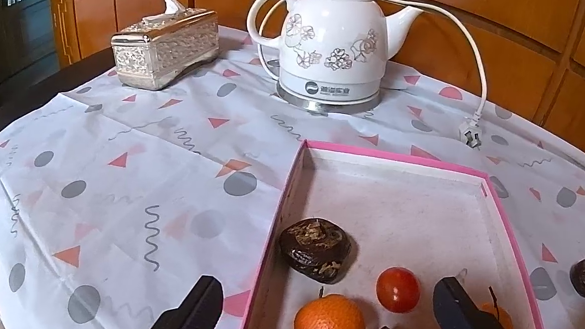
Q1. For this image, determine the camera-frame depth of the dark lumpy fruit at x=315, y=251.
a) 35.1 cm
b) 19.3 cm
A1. b)

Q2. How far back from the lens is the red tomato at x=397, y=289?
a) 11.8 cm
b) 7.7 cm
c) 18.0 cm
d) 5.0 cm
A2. c)

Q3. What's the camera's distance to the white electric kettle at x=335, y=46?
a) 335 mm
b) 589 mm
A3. a)

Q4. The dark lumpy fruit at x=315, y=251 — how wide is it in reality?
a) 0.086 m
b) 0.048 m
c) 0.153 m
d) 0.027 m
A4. b)

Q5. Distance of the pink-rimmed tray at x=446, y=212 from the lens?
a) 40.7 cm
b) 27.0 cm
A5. b)

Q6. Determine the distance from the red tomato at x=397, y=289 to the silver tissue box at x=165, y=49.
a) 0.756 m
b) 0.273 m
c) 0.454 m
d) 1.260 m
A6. c)

